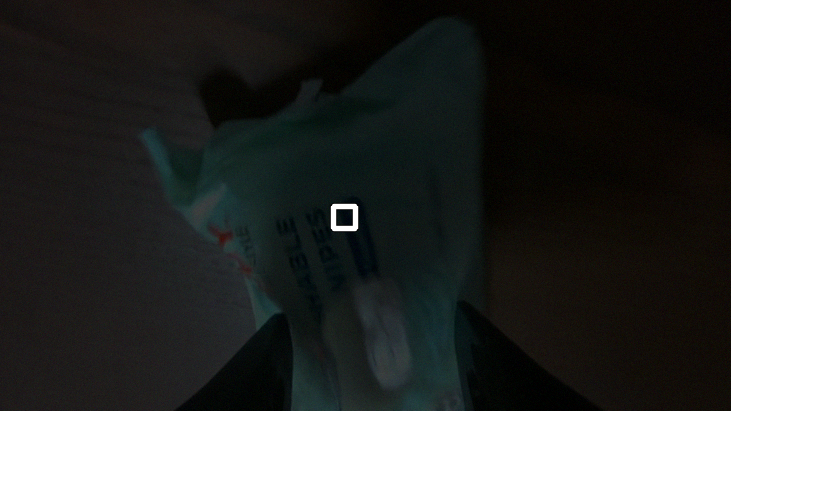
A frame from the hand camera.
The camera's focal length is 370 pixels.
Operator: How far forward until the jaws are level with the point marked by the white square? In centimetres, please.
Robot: 0.8 cm.
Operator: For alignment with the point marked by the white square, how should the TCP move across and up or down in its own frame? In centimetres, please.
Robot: 0.4 cm to the left, then 3.1 cm up.
